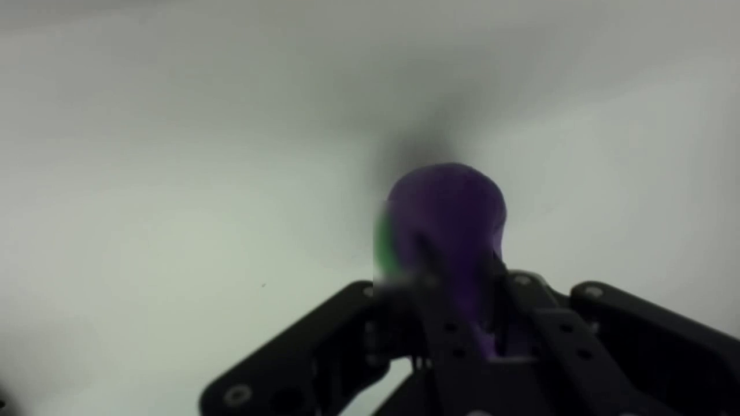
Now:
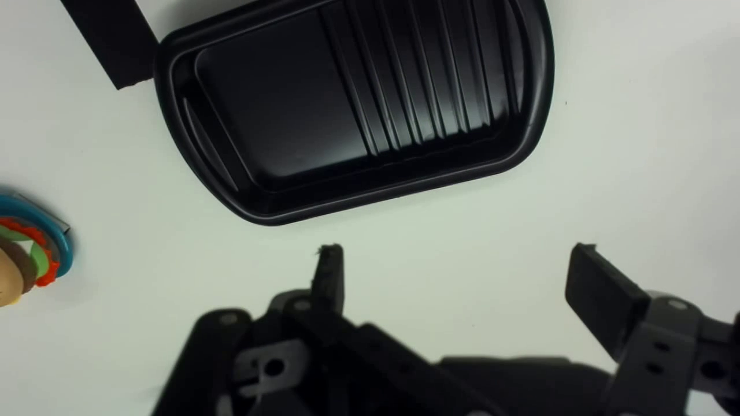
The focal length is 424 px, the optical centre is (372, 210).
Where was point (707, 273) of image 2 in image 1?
[635, 205]
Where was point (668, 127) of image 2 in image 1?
out of view
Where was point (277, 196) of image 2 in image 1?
out of view
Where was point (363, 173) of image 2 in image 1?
out of view
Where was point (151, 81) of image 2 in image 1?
out of view
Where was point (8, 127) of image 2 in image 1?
out of view
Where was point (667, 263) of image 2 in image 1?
[574, 179]
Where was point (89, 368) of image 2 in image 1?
out of view
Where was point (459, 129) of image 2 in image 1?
out of view
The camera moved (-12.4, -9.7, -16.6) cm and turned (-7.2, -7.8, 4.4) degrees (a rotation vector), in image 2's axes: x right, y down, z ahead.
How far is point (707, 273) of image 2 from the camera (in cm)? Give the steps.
Match in image 1: (635, 205)
Lens distortion: small
With the camera's turn undone = (635, 205) rotated by (7.2, 7.8, -4.4) degrees = (724, 123)
Shift in y = 123 − 273 = -150 px
Pixels from centre = 123 − 210 = -87 px
Depth = (focal length × move down − pixels from centre × move ahead) ÷ shift = (424 × (-9.7) − (-87) × (-16.6)) ÷ (-150) = (-4112.8 − 1444.2) ÷ (-150) = -5557 ÷ (-150) = 37.0 cm
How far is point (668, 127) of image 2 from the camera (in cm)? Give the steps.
Match in image 1: out of view, so can't triangulate
Depth by eye ≈ 30.1 cm
